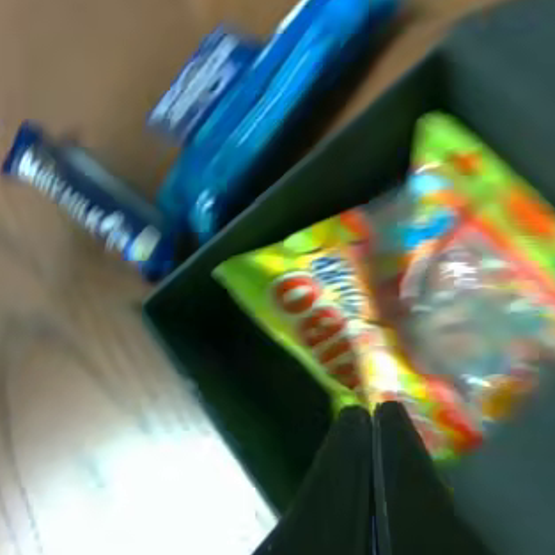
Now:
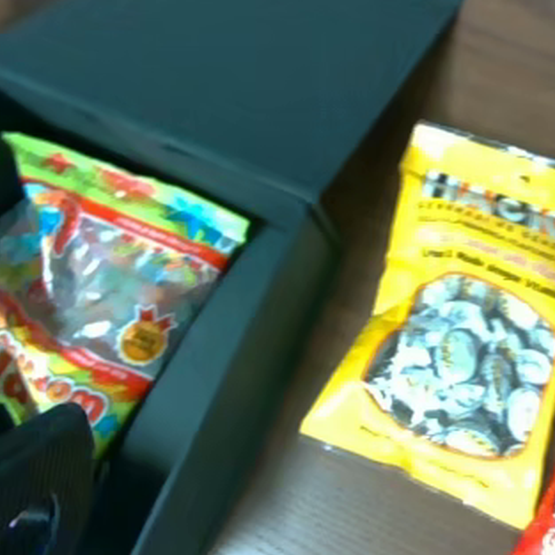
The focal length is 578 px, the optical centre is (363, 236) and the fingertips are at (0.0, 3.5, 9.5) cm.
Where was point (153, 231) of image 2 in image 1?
[540, 278]
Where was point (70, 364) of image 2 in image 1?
[424, 391]
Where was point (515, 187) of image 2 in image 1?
out of view
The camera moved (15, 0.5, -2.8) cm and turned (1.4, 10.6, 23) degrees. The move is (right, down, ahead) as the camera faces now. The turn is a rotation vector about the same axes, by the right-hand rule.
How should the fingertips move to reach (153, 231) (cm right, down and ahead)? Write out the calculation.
Same point in image 1: (540, 278)
Lens distortion: small
With the camera's turn undone = (540, 278) rotated by (-1.4, -10.6, -23) degrees = (436, 241)
Disparity in x = 436 - 153 = 283 px
Pixels from centre = 436 - 363 = 73 px
Depth = (focal length * move right - pixels from centre * move ahead) / disparity = (578 * 15 - 73 * (-2.8)) / 283 = (8670 - (-204.4)) / 283 = 8874.4 / 283 = 31.4 cm
Right of the camera = (x - centre x) * depth / focal length = (153 - 363) * 31.4 / 578 = -11.4 cm
Down from the camera = (y - centre y) * depth / focal length = (231 - 236) * 31.4 / 578 = -0.3 cm
Offset = (right, down, depth) - fingertips = (-11.4, -0.3, 31.4) - (0.0, 3.5, 9.5) = (-11.4, -3.8, 21.9) cm
Is that point where the fingertips would close? no
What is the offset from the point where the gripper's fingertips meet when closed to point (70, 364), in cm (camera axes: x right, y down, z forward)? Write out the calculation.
Same point in image 1: (424, 391)
Lens distortion: small
With the camera's turn undone = (424, 391) rotated by (-1.4, -10.6, -23) degrees = (378, 389)
Disparity in x = 378 - 70 = 308 px
Pixels from centre = 378 - 363 = 15 px
Depth = (focal length * move right - pixels from centre * move ahead) / disparity = (578 * 15 - 15 * (-2.8)) / 308 = (8670 - (-42)) / 308 = 8712 / 308 = 28.3 cm
Right of the camera ≈ -14.5 cm
Down from the camera ≈ 6.3 cm
Offset = (right, down, depth) - fingertips = (-14.5, 6.3, 28.3) - (0.0, 3.5, 9.5) = (-14.5, 2.8, 18.8) cm
Is that point where the fingertips would close? no
